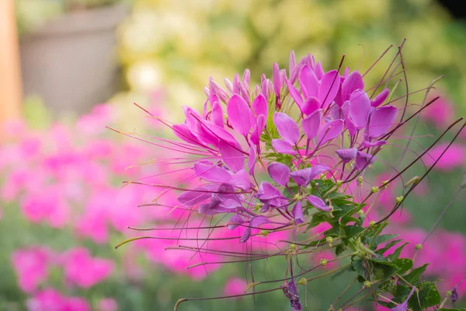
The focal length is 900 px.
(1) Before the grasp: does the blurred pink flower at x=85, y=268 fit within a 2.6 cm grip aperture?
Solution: No.
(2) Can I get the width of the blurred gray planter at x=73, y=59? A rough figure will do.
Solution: 34 cm.
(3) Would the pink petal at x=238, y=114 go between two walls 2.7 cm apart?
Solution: Yes.
